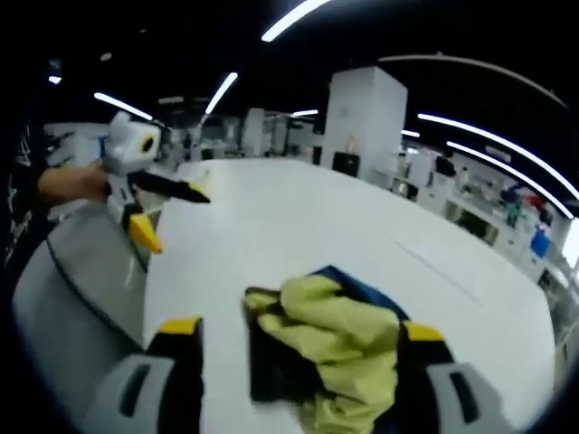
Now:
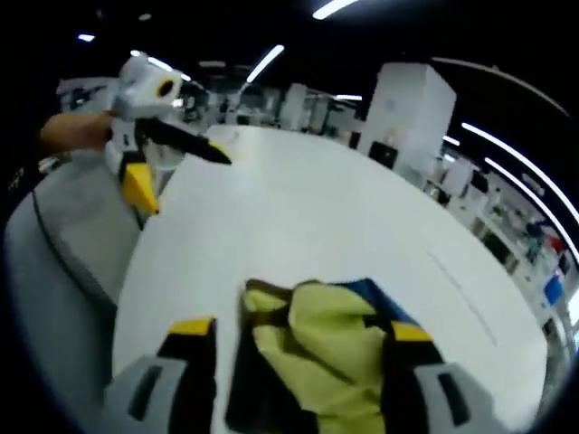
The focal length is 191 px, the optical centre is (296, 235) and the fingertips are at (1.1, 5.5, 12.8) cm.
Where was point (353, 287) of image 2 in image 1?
[322, 274]
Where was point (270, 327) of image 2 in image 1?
[269, 315]
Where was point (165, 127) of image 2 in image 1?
[150, 176]
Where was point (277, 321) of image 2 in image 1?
[274, 310]
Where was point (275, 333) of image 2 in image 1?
[274, 317]
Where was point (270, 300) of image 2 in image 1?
[265, 299]
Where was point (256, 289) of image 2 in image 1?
[254, 293]
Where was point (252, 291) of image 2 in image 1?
[251, 295]
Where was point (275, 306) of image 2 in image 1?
[270, 302]
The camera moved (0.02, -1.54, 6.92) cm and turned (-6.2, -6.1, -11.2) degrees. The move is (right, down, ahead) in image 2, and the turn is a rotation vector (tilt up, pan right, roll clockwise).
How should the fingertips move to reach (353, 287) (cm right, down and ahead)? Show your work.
In image 1: (322, 274)
Lens distortion: too large to triangulate
Estimated depth: about 14.2 cm
Right of the camera: about 4.5 cm
Down from the camera: about 4.1 cm
From the fingertips = (right, down, depth) - fingertips = (4.5, 4.1, 14.2) - (1.1, 5.5, 12.8) = (3.4, -1.4, 1.4) cm
Would closing now pinch that exact spot? maybe
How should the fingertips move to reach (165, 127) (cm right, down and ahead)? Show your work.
In image 1: (150, 176)
Lens distortion: too large to triangulate
Estimated depth: about 17.0 cm
Right of the camera: about -16.7 cm
Down from the camera: about -13.8 cm
From the fingertips = (right, down, depth) - fingertips = (-16.7, -13.8, 17.0) - (1.1, 5.5, 12.8) = (-17.8, -19.3, 4.2) cm
Would closing now pinch that exact spot? no
